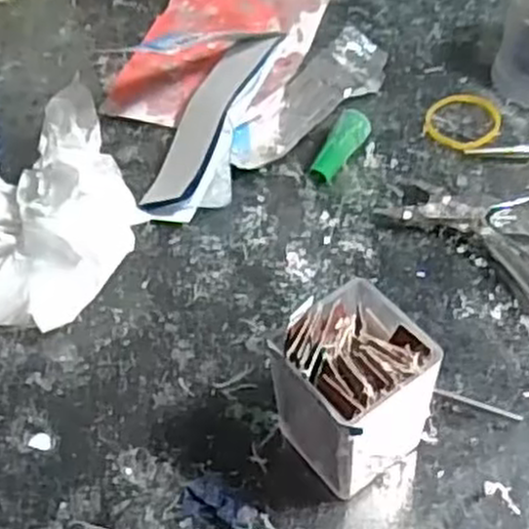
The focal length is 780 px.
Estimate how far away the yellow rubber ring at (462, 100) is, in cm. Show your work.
Edge pixels: (423, 123), (502, 123)
True span ≈ 3.3 cm
Span in pixels = 502 - 423 = 79 px
Distance from the camera = focal length · true span / span in pixels = 780 · 3.3 / 79 = 32.6 cm
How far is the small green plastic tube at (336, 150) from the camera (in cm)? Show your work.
Edge pixels: (362, 112), (318, 181)
True span ≈ 3.2 cm
Span in pixels = √((362 - 318)² + (181 - 112)²) = 82 px
Distance from the camera = focal length · true span / span in pixels = 780 · 3.2 / 82 = 30.4 cm
